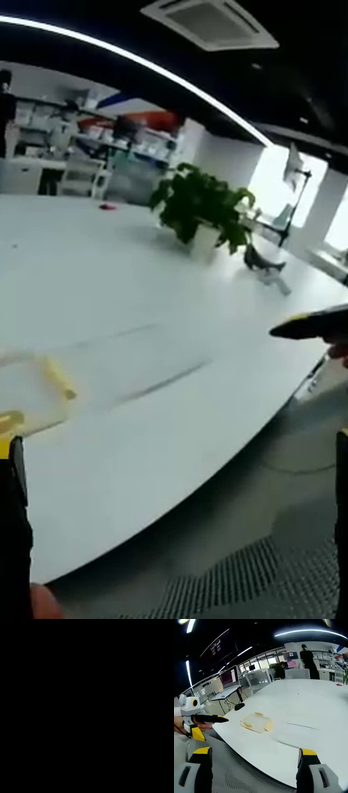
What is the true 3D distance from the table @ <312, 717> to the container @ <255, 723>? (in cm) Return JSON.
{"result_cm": 30.1}
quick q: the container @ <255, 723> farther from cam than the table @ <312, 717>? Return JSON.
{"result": true}
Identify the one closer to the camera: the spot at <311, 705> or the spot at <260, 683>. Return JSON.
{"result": "spot at <311, 705>"}
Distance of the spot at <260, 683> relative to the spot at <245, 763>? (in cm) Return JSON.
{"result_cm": 144.2}
